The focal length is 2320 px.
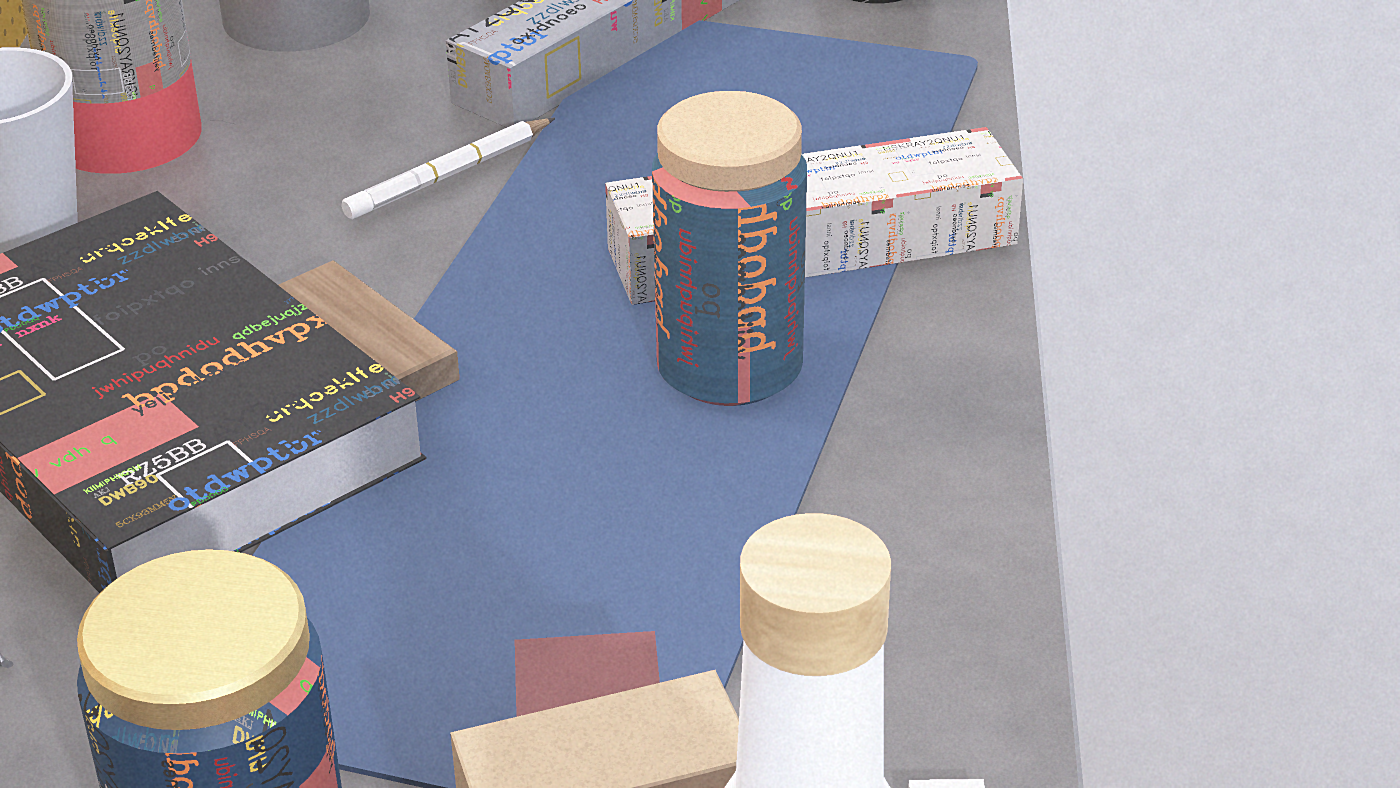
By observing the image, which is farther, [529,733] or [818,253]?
[818,253]

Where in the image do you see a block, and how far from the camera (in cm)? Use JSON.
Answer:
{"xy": [377, 327], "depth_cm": 101.0}

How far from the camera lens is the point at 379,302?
102.5 cm

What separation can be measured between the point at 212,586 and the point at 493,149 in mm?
454

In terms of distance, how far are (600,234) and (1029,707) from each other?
0.357 meters

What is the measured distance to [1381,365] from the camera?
254.6 centimetres

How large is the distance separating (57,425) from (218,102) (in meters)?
0.323

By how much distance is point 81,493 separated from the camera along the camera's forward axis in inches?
35.36

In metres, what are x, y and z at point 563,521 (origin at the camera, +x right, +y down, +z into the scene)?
(-0.055, 0.051, 0.933)

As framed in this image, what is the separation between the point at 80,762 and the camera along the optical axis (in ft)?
2.731

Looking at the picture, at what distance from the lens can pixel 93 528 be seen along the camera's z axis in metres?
0.881

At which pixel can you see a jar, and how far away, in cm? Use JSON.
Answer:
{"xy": [205, 678], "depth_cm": 70.6}

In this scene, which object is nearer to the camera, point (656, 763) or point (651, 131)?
point (656, 763)

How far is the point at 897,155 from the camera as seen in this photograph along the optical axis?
1.083 meters

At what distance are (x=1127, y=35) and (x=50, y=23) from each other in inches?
88.73

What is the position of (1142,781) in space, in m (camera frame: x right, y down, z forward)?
(0.393, 0.344, 2.055)

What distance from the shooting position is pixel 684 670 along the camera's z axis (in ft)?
2.833

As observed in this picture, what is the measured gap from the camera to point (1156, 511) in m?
2.351

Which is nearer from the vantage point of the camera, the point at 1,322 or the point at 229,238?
the point at 1,322
